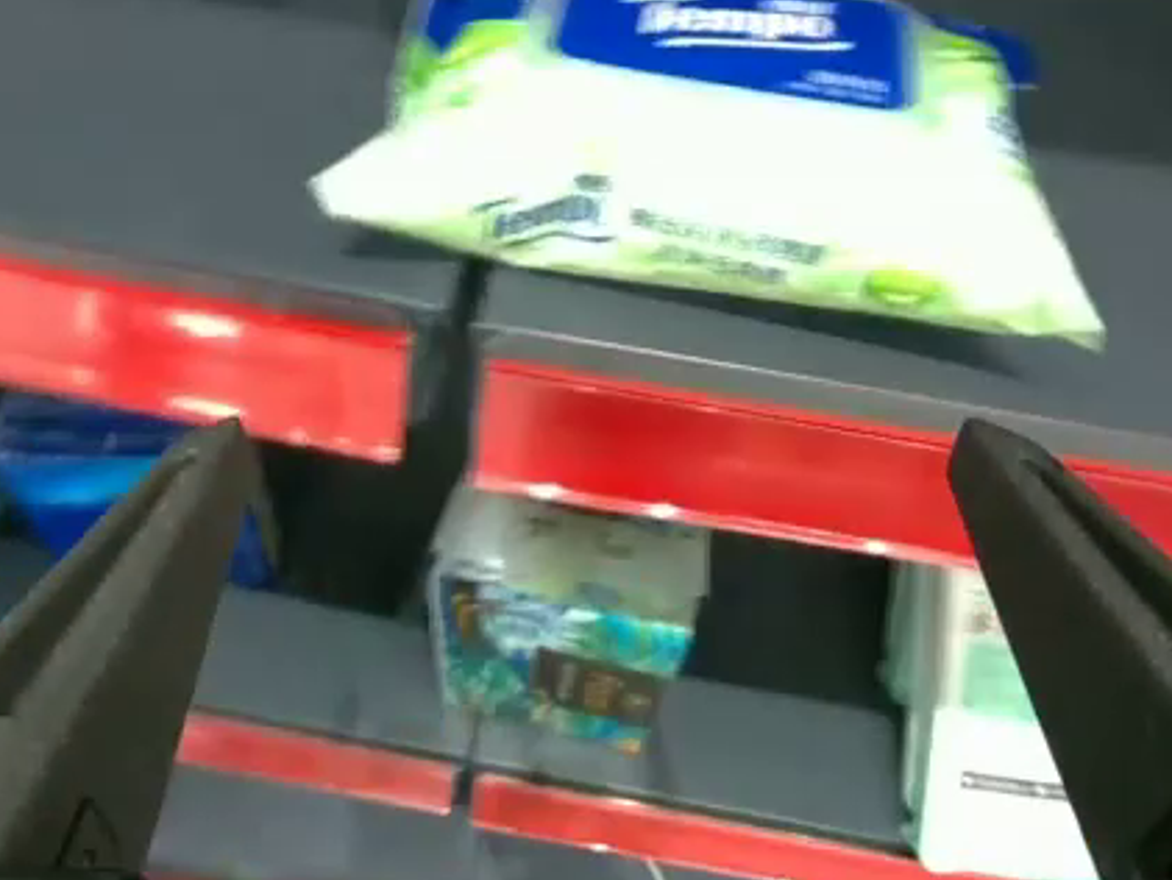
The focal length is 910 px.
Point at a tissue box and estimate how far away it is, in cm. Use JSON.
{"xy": [569, 588], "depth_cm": 45.0}
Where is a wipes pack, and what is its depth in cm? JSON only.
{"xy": [711, 135], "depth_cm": 23.0}
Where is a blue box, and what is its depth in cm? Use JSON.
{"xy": [73, 452], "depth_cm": 56.2}
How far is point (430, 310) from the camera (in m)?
0.258
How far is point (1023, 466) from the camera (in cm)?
10.7
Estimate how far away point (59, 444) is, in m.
0.564
